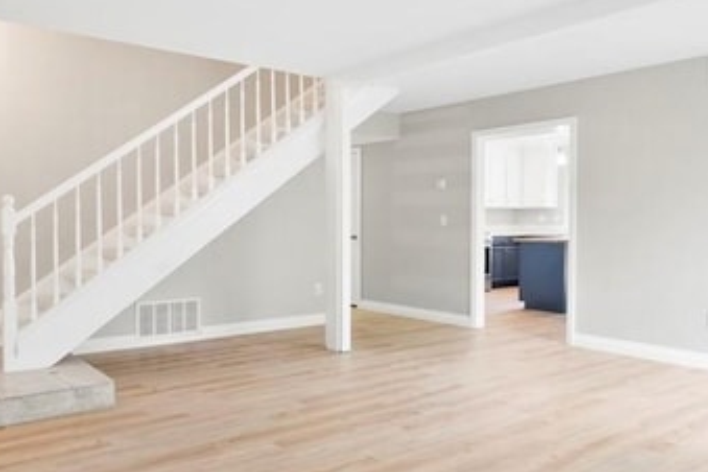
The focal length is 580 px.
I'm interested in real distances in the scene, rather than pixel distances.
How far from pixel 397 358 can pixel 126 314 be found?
248cm

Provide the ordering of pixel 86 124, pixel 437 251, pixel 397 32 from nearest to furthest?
pixel 397 32
pixel 86 124
pixel 437 251

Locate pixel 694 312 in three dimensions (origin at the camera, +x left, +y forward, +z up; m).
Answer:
(-2.64, 5.07, -0.59)

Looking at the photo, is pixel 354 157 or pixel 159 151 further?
pixel 354 157

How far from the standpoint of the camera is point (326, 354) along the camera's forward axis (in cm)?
514

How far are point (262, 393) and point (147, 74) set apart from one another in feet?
10.7

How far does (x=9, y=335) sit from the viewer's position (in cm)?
365

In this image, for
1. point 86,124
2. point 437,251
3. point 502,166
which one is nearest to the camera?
point 86,124

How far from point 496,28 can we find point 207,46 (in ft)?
6.45

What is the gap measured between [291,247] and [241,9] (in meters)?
3.34

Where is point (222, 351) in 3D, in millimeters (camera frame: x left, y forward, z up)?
(1204, 5132, -1034)

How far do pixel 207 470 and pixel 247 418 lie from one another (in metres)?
0.73

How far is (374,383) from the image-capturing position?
4.29 meters

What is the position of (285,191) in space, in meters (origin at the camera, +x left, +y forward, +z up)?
(0.79, 6.33, 0.50)

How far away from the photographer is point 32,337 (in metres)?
3.78

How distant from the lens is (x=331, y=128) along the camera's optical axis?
5.29 meters

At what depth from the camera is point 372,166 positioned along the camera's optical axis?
746cm

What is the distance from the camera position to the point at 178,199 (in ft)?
15.5

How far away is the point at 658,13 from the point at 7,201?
4.23 meters

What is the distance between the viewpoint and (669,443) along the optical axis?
336 centimetres

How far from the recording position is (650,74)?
17.1ft

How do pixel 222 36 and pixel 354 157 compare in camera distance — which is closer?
pixel 222 36
